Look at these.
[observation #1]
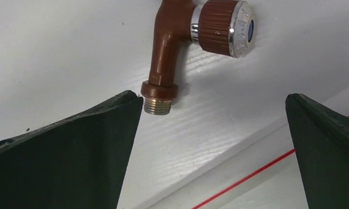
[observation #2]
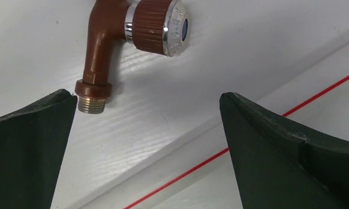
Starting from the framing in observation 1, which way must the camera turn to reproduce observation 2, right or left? Right
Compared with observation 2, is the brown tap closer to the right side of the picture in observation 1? Yes
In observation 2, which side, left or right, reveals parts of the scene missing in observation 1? Right
